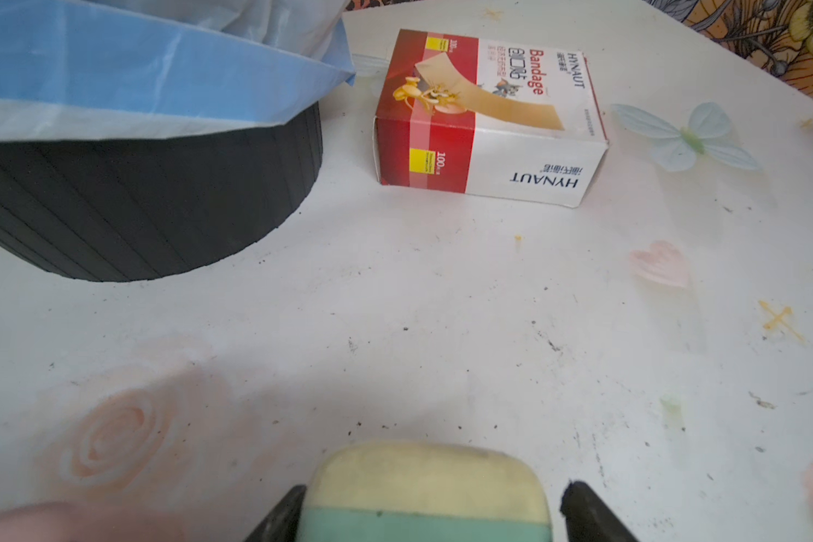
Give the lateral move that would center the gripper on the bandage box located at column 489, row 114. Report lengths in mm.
27 mm right, approximately.
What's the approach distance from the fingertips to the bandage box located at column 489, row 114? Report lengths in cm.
17.4 cm along the approach axis.
